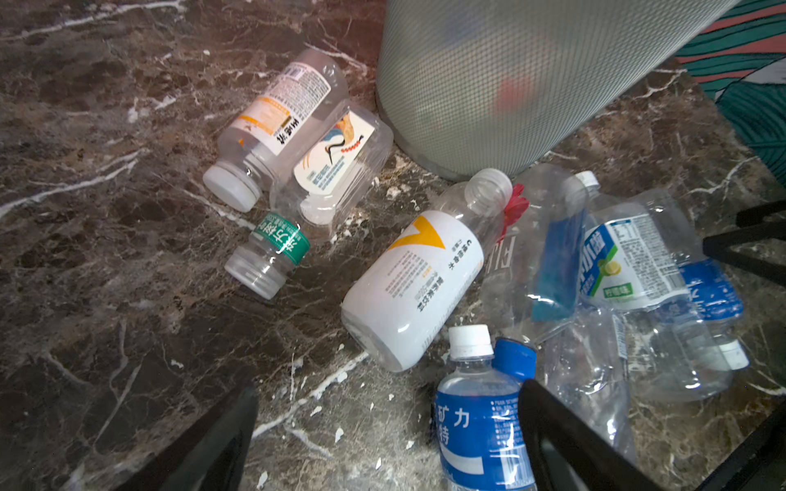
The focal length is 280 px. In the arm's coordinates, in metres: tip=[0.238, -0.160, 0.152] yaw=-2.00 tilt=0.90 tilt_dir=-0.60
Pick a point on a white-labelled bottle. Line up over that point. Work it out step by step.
White-labelled bottle: at (405, 295)
Spot straight below the gripper: (347, 380)
Gap right in the picture ~ 0.029 m
Gap up in the picture ~ 0.049 m
Picture right, in the arm's axes = (cos(yaw), sin(yaw)) = (cos(-2.00), sin(-2.00)) = (-0.416, -0.909)
Picture up, in the arm's axes = (-sin(yaw), cos(yaw)) = (0.909, -0.416)
Move = gap right * picture right + gap up * picture up = 0.029 * (-0.416, -0.909) + 0.049 * (0.909, -0.416) = (0.032, -0.047) m
Goal = tip + move = (0.238, -0.160) + (0.032, -0.047) = (0.270, -0.207) m
Distance to move = sqrt(0.032**2 + (-0.047)**2) = 0.057 m
Lined up already (within 0.02 m)? 0.057 >= 0.02, so no
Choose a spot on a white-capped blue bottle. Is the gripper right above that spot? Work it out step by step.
White-capped blue bottle: at (476, 404)
Spot straight below the gripper: (347, 380)
Gap right in the picture ~ 0.077 m
Gap up in the picture ~ -0.012 m
Picture right, in the arm's axes = (cos(yaw), sin(yaw)) = (cos(-2.00), sin(-2.00)) = (-0.416, -0.909)
Picture up, in the arm's axes = (-sin(yaw), cos(yaw)) = (0.909, -0.416)
Move = gap right * picture right + gap up * picture up = 0.077 * (-0.416, -0.909) + (-0.012) * (0.909, -0.416) = (-0.043, -0.065) m
Goal = tip + move = (0.238, -0.160) + (-0.043, -0.065) = (0.195, -0.225) m
Distance to move = sqrt((-0.043)**2 + (-0.065)**2) = 0.078 m
Lined up (within 0.02 m)? 0.078 >= 0.02, so no
